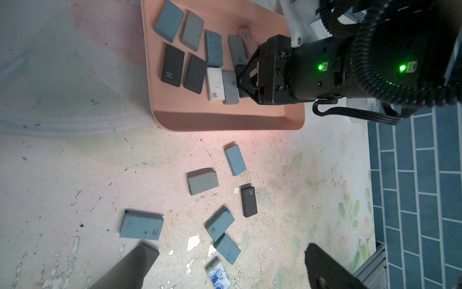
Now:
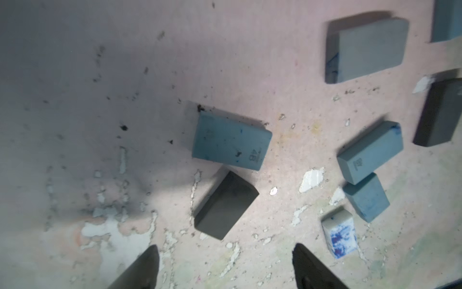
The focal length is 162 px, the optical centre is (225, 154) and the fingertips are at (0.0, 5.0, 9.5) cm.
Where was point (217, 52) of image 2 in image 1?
[136, 187]
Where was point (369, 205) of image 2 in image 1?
[228, 252]
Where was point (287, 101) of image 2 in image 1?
[172, 204]
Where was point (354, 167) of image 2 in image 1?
[211, 232]
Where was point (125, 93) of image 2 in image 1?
[86, 208]
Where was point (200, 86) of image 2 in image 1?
[127, 202]
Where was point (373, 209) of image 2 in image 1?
[231, 255]
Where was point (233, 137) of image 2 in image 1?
[143, 224]
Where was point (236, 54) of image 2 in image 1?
[146, 187]
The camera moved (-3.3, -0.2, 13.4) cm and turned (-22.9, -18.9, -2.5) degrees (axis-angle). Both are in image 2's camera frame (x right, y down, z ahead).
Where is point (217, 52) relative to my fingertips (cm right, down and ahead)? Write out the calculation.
Match in image 1: (136, 187)
Lens distortion: small, but non-square pixels can throw off triangulation
Estimated depth ≈ 8.1 cm
Right of the camera ≈ -0.4 cm
Down from the camera ≈ -4.8 cm
From the fingertips = (right, down, depth) − fingertips = (-0.4, -4.8, 8.1) − (0.0, 5.0, 9.5) = (-0.4, -9.8, -1.4) cm
Between the fingers? no
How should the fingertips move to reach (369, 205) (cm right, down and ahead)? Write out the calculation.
Match in image 1: (228, 252)
Lens distortion: small
Corrected for the turn = (228, 252) rotated by (22.9, 18.9, 2.5) degrees = (277, 181)
Shift in x = 277 − 369 = -92 px
Pixels from centre = 277 − 225 = 52 px
Depth = (focal length × move right − pixels from centre × move ahead) / shift = (162 × (-3.3) − 52 × 13.4) / (-92) = (-534.6 − 696.8) / (-92) = -1231.4 / (-92) = 13.4 cm
Right of the camera ≈ 12.0 cm
Down from the camera ≈ 3.9 cm
From the fingertips = (right, down, depth) − fingertips = (12.0, 3.9, 13.4) − (0.0, 5.0, 9.5) = (12.0, -1.1, 3.9) cm
Between the fingers? no
